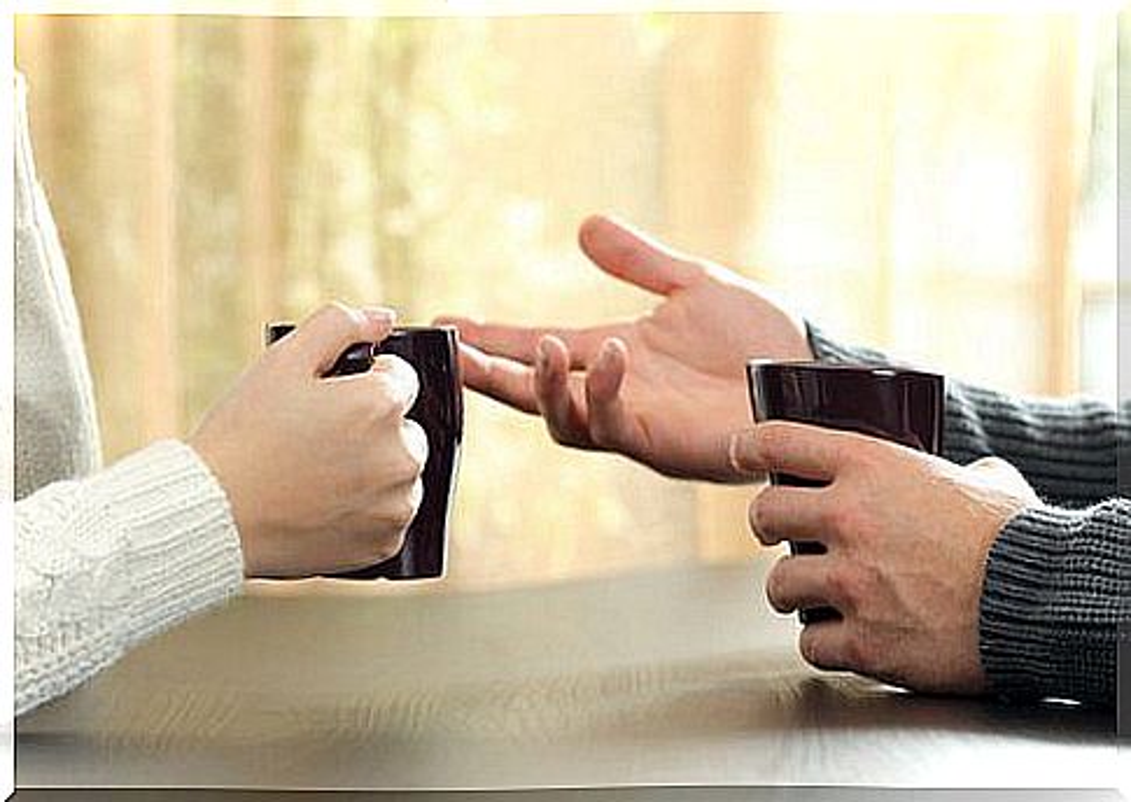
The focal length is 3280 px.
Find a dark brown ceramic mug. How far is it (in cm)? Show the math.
Position in the image: (847, 411)
Opposite edges: (756, 420), (943, 399)
Apparent size = √((943 − 756)² + (420 − 399)²) = 188 px
Real size ≈ 8.5 cm
Depth = focal length × real size ÷ apparent size = 3280 × 8.5 ÷ 188 = 148.3 cm
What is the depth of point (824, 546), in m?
1.49
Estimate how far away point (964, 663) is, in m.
1.42
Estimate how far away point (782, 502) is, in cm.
148.4
